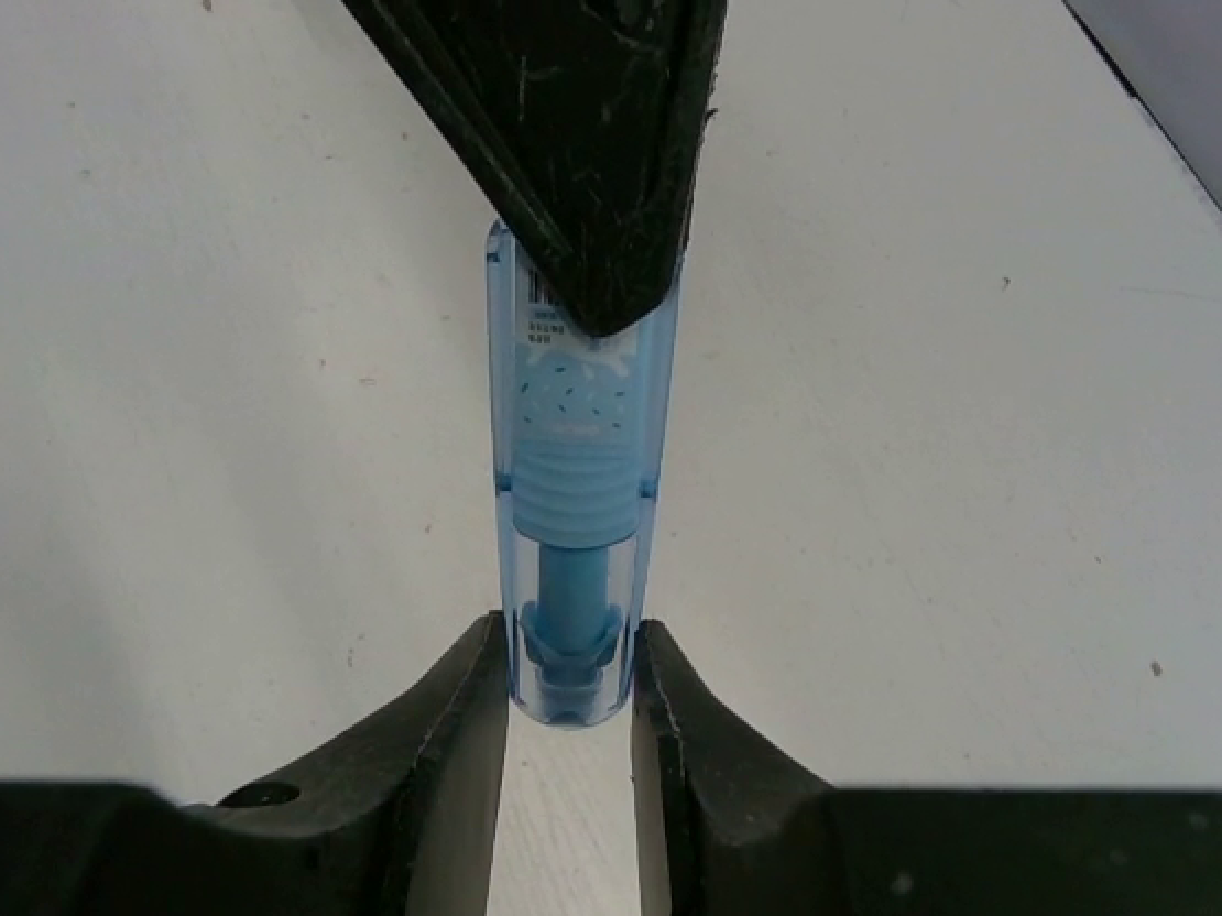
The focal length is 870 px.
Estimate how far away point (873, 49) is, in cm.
48.0
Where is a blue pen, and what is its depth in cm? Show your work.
Pixel: (575, 397)
Endpoints: (496, 475), (657, 475)
Size in the image = 657 - 496 = 161 px
True size ≈ 2.6 cm
Distance from the camera = focal length * true size / size in the image = 870 * 2.6 / 161 = 14.0 cm
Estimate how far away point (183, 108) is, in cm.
36.7
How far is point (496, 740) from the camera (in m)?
0.129
